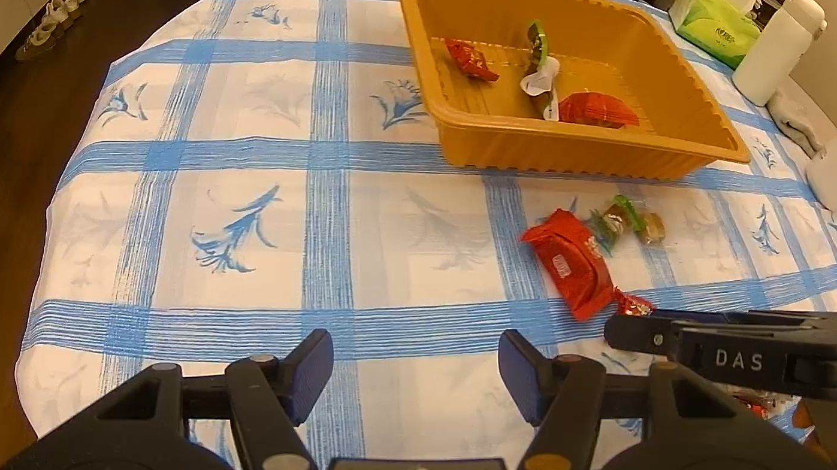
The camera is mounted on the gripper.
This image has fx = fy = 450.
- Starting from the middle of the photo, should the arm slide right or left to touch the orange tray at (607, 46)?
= right
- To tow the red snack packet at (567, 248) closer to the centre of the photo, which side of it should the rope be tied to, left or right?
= left
